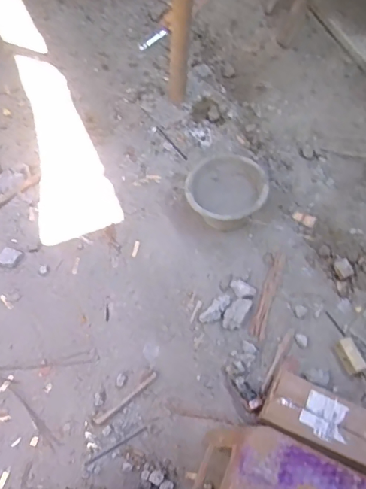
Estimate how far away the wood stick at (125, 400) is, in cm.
132.0
